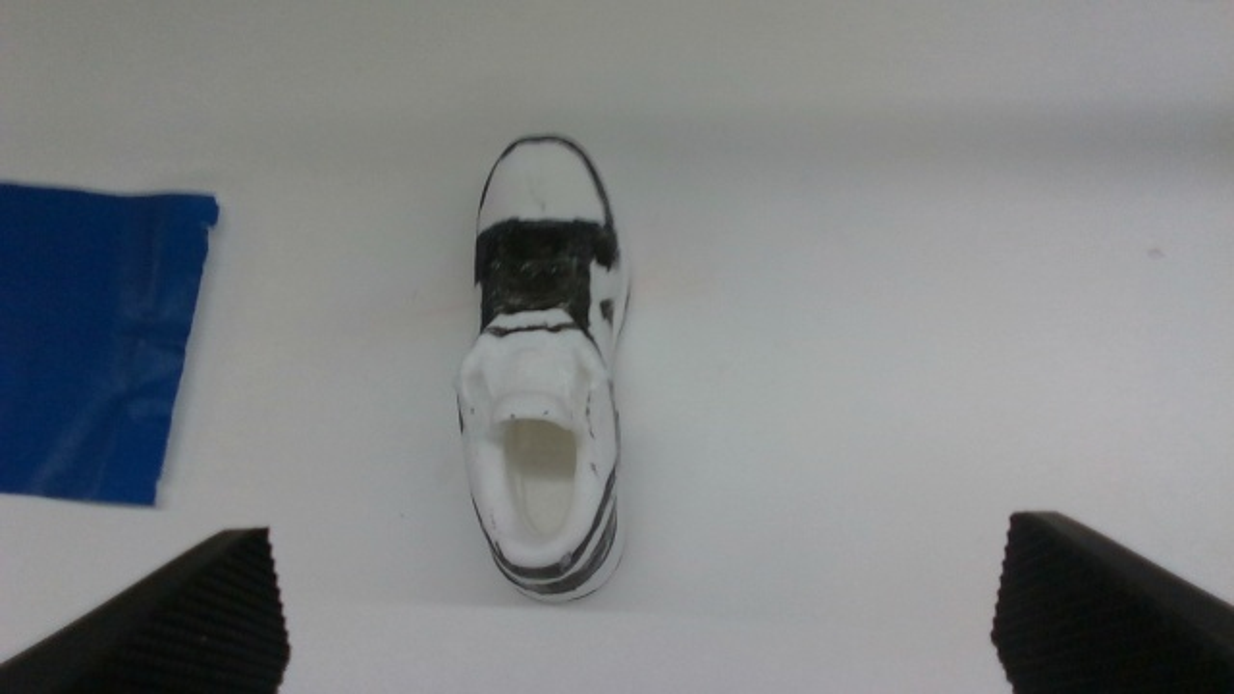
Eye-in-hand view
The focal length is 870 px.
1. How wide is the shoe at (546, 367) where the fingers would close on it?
46 mm
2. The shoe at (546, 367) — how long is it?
165 mm
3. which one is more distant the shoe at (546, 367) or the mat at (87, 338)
the mat
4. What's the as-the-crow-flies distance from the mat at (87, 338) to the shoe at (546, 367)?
213 mm
